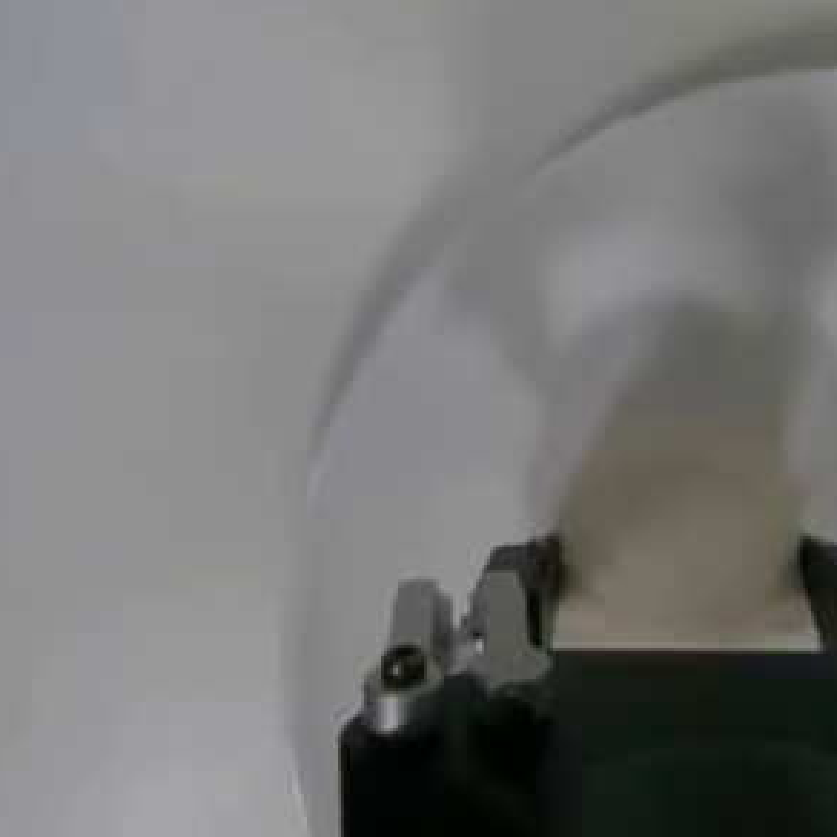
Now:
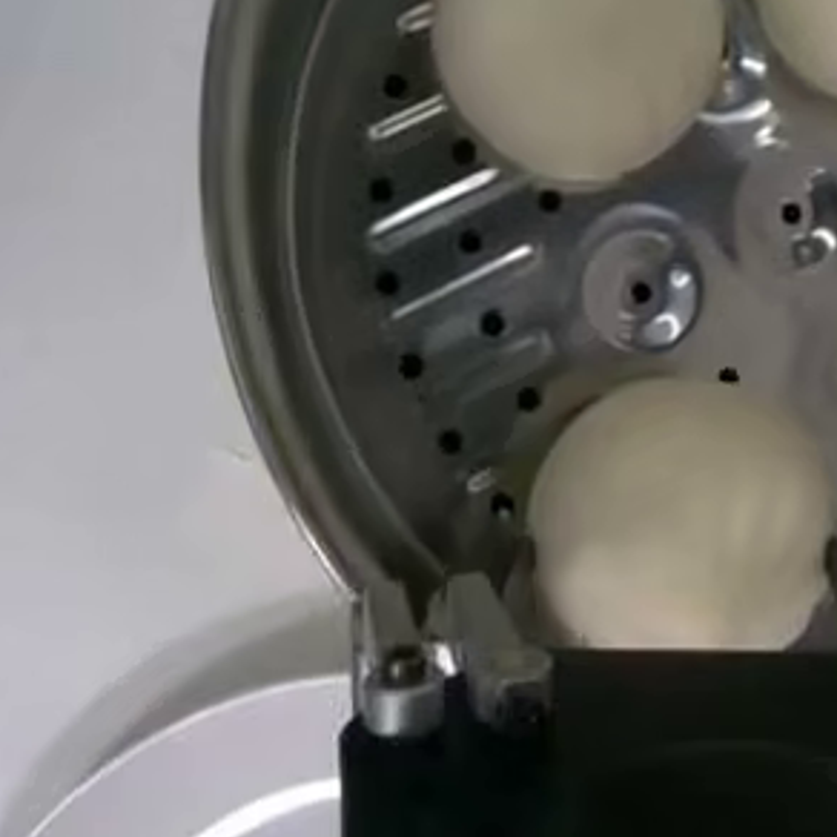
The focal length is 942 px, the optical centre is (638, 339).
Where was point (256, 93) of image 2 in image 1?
out of view
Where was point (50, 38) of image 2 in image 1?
out of view
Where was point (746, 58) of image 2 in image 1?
out of view
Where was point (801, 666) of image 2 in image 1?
on the gripper
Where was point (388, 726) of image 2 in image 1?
on the gripper
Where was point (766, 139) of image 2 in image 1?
out of view
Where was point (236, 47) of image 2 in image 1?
out of view
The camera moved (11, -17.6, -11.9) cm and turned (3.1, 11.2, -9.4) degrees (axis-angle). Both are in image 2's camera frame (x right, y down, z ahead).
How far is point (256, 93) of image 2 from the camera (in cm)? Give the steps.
Same point in image 1: out of view, so can't triangulate
Depth by eye ≈ 18.6 cm
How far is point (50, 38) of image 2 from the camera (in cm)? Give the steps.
Same point in image 1: out of view, so can't triangulate
Depth by eye ≈ 36.4 cm
